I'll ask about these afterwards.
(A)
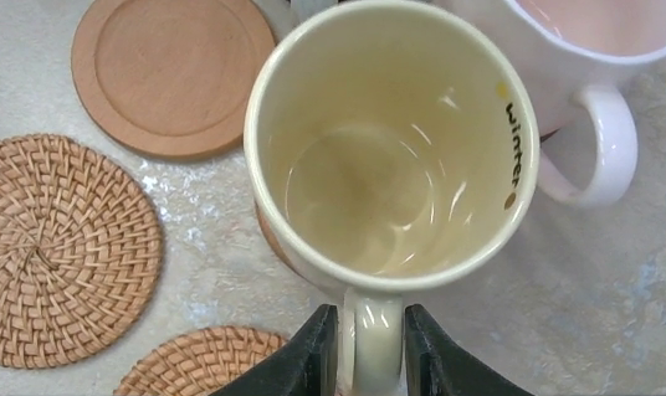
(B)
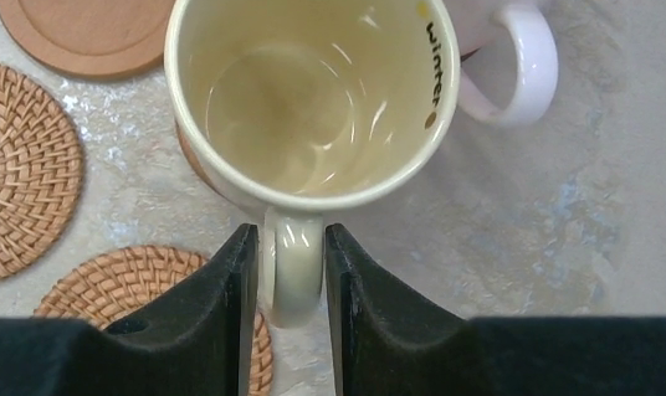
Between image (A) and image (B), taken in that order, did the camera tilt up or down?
down
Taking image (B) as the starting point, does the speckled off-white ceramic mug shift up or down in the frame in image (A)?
down
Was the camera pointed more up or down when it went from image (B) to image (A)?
up
